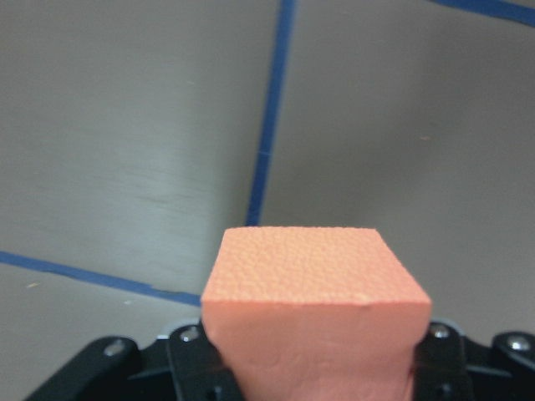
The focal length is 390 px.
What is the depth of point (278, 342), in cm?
10.5
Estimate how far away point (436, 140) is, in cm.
26.4
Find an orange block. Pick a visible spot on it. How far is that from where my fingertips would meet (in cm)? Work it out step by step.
Where the fingertips would meet: pixel (302, 294), depth ≈ 15.9 cm
Orange block: pixel (316, 317), depth ≈ 10.3 cm
Ahead = object depth - fingertip depth = 10.3 - 15.9 = -5.6 cm
Right of the fingertips ≈ 0.0 cm
Down from the fingertips ≈ -0.8 cm
Total distance = √(ahead² + right² + down²) = √((-5.6)² + 0.0² + (-0.8)²) = 5.7 cm
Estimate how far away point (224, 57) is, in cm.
25.4
